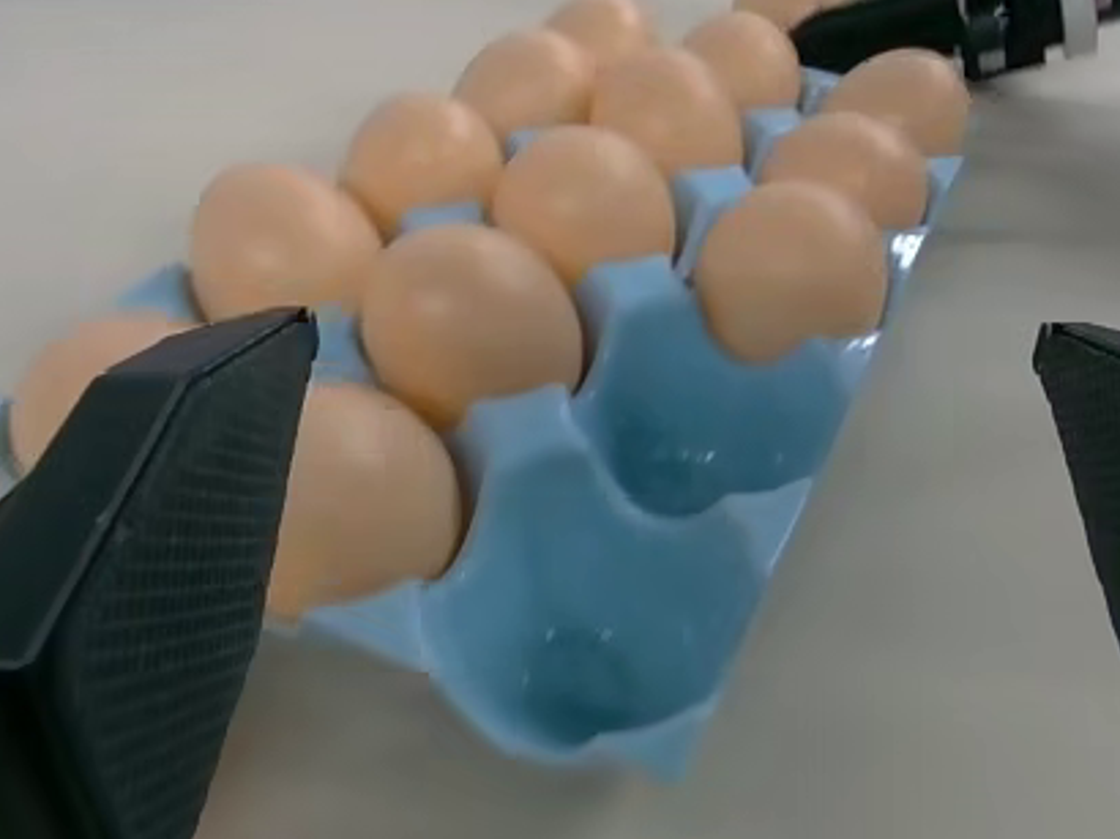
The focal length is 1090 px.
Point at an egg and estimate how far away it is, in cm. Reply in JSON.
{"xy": [796, 263], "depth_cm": 22.3}
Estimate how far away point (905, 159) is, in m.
0.259
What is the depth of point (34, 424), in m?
0.183
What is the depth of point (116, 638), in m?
0.063
